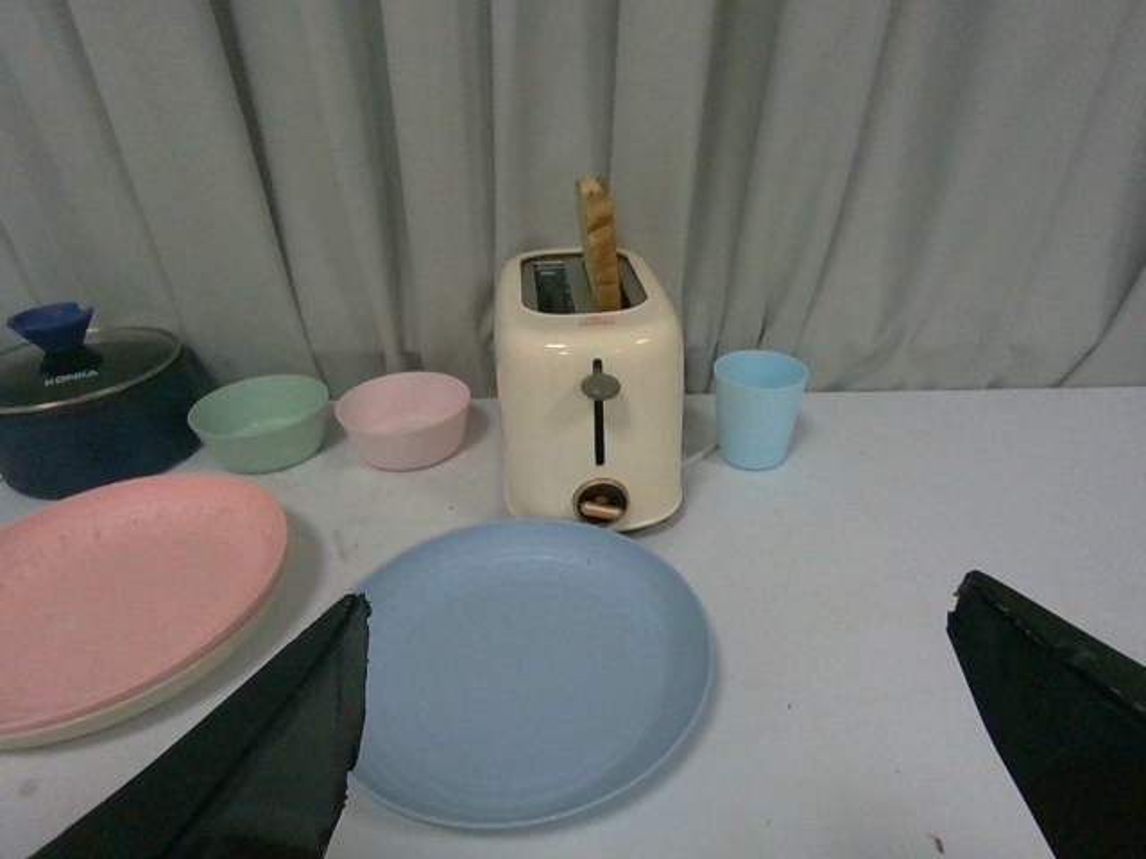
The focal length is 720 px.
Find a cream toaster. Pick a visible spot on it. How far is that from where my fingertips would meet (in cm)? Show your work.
Where the fingertips would meet: at (629, 598), depth ≈ 10.0 cm
Cream toaster: at (591, 380), depth ≈ 44.3 cm
Ahead = object depth - fingertip depth = 44.3 - 10.0 = 34.3 cm
Right of the fingertips ≈ 0.3 cm
Down from the fingertips ≈ -5.8 cm
Straight-line distance = sqrt(ahead^2 + right^2 + down^2) = sqrt(34.3^2 + 0.3^2 + (-5.8)^2) = 34.8 cm
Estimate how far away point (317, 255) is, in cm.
63.8
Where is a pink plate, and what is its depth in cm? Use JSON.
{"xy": [136, 580], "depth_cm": 49.6}
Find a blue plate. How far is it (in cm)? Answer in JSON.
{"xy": [539, 675], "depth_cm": 41.2}
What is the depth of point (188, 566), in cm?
50.8
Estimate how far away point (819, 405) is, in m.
0.703
